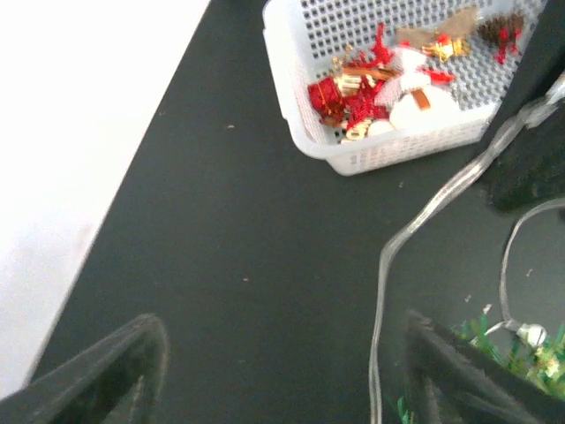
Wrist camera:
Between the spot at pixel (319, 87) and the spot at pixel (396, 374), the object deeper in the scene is the spot at pixel (319, 87).
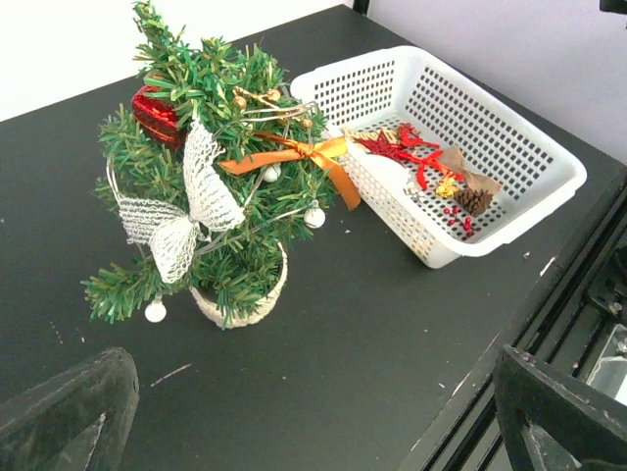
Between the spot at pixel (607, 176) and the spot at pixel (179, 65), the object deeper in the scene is the spot at pixel (607, 176).
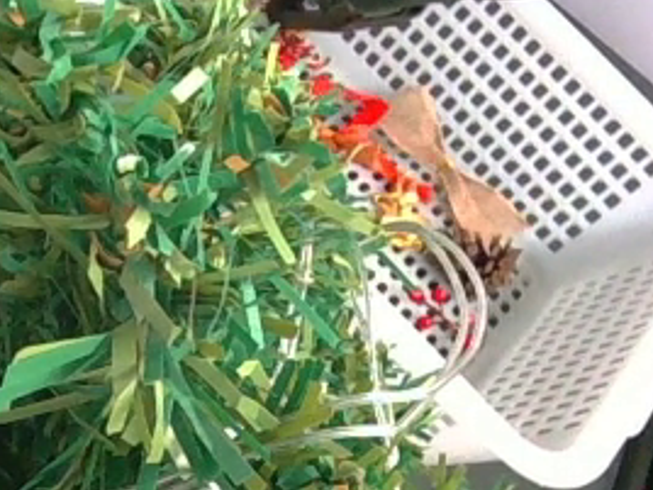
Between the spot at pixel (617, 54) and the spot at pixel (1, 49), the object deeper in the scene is the spot at pixel (617, 54).
